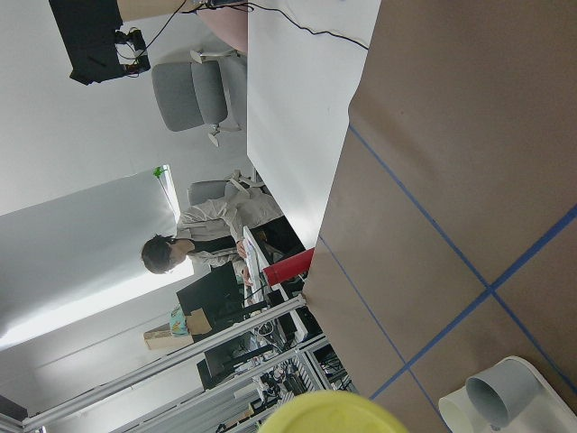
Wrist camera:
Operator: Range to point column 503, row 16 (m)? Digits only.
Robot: 0.471
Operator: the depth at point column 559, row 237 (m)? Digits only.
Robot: 0.506
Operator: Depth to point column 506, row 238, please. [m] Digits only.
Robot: 0.579
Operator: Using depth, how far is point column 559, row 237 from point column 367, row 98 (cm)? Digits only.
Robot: 38.8
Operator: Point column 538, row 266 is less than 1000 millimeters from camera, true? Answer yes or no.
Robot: yes
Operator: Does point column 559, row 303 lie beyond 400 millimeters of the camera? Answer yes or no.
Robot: yes
